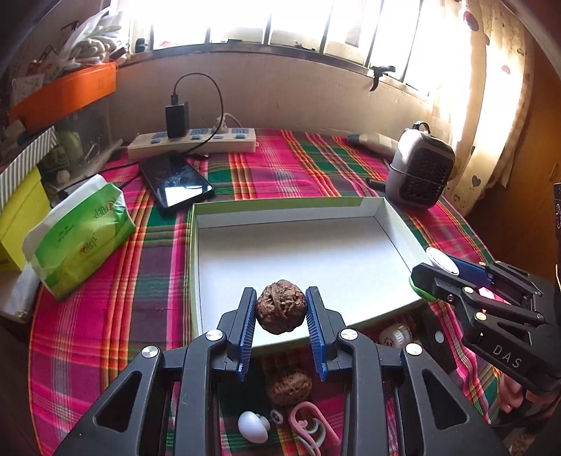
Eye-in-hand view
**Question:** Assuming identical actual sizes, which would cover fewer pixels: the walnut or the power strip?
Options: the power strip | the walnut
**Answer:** the power strip

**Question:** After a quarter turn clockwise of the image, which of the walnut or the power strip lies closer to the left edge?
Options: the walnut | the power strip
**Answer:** the walnut

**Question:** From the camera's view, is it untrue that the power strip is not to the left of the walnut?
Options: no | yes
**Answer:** yes

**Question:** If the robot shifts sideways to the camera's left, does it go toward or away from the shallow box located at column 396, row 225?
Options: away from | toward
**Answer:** away from

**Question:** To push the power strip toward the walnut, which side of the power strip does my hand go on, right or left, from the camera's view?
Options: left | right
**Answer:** left

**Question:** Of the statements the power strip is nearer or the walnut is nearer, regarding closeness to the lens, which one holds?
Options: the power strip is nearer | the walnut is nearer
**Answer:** the walnut is nearer

